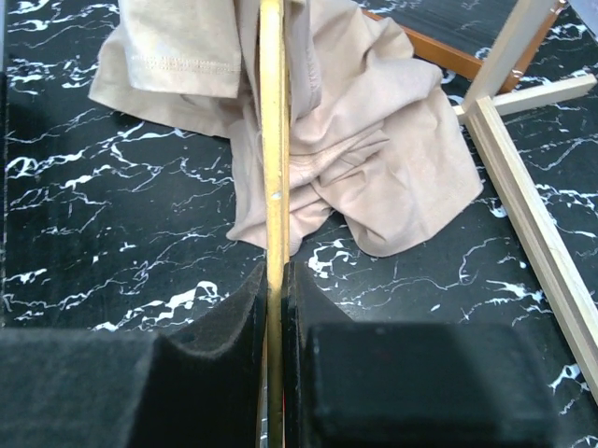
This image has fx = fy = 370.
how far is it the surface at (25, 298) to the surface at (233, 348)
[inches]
approximately 15.8 inches
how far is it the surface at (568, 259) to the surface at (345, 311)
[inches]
approximately 7.6 inches
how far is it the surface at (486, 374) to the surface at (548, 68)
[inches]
approximately 20.2 inches
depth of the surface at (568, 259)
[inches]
approximately 12.0 inches
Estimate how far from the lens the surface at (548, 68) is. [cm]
approximately 42.0 centimetres
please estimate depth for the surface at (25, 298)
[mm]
approximately 367 millimetres
